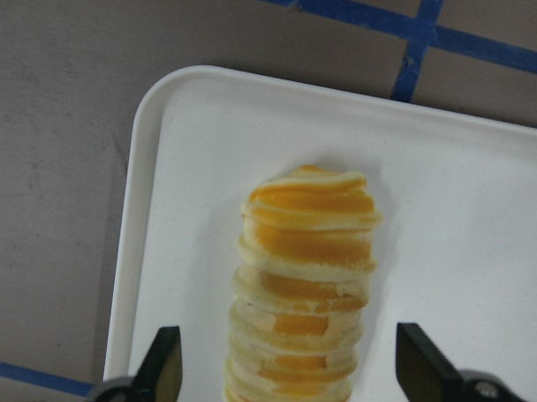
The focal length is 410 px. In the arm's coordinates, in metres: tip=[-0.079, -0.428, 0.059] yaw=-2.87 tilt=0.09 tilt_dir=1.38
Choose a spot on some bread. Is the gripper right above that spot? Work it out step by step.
Bread: at (305, 270)
Where the gripper would land: (285, 317)
Error right in the picture ≈ 0.008 m
Error up in the picture ≈ 0.023 m
Picture right, in the arm's axes = (cos(yaw), sin(yaw)) = (cos(-2.87), sin(-2.87)) = (-0.963, -0.268)
Picture up, in the arm's axes = (-sin(yaw), cos(yaw)) = (0.268, -0.963)
Move = error right × picture right + error up × picture up = 0.008 × (-0.963, -0.268) + 0.023 × (0.268, -0.963) = (-0.002, -0.024) m
New position = tip + move = (-0.079, -0.428) + (-0.002, -0.024) = (-0.081, -0.452) m
Distance to move = √((-0.002)² + (-0.024)²) = 0.024 m
Lined up (within 0.02 m)? 0.024 ≥ 0.02, so no
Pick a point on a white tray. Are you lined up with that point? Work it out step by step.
White tray: at (466, 242)
Where the gripper would land: (285, 317)
Error right in the picture ≈ 0.095 m
Error up in the picture ≈ 0.020 m
Picture right, in the arm's axes = (cos(yaw), sin(yaw)) = (cos(-2.87), sin(-2.87)) = (-0.963, -0.268)
Picture up, in the arm's axes = (-sin(yaw), cos(yaw)) = (0.268, -0.963)
Move = error right × picture right + error up × picture up = 0.095 × (-0.963, -0.268) + 0.020 × (0.268, -0.963) = (-0.086, -0.045) m
New position = tip + move = (-0.079, -0.428) + (-0.086, -0.045) = (-0.165, -0.473) m
Distance to move = √((-0.086)² + (-0.045)²) = 0.097 m
Lined up (within 0.02 m)? 0.097 ≥ 0.02, so no
